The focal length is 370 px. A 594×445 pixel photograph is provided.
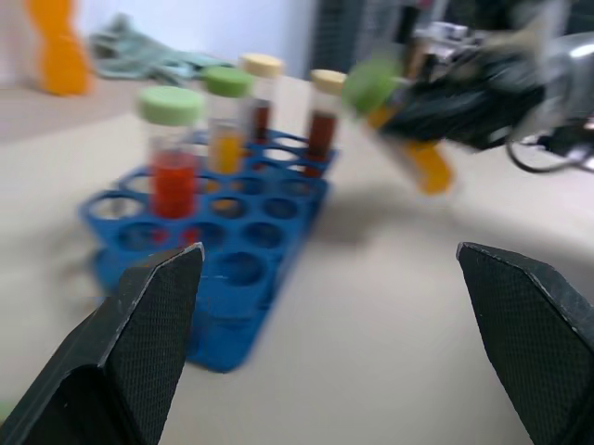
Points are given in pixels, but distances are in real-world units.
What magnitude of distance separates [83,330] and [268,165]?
0.27 m

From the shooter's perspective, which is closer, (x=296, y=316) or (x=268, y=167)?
(x=296, y=316)

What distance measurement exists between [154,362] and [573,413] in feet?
0.25

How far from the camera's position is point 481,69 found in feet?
0.79

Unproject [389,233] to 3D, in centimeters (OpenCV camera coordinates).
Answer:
(8.5, 0.8, 33.6)

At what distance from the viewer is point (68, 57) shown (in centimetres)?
48.7

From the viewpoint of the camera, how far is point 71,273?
238 millimetres

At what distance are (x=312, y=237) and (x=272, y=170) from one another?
0.07 meters

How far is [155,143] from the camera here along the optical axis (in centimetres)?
20.6

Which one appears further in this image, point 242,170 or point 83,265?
point 242,170

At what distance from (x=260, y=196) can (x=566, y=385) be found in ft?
0.75

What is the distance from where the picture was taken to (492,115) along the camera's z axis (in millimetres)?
245

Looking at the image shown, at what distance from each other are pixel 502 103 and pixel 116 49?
59.4 cm

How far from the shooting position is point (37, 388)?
54mm

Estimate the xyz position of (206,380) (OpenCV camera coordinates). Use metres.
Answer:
(-0.047, 0.082, 0.193)

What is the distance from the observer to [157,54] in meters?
0.63

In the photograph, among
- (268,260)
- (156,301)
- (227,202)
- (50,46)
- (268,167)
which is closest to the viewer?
(156,301)

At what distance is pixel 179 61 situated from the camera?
63.6 cm

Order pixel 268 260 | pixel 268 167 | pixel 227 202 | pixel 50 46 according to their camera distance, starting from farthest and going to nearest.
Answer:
pixel 50 46 → pixel 268 167 → pixel 227 202 → pixel 268 260

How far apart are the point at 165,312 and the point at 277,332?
15.8cm

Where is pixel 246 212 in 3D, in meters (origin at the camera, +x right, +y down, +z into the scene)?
(-0.035, -0.009, 0.260)

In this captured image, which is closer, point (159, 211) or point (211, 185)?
point (159, 211)

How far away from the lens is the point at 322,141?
1.086ft
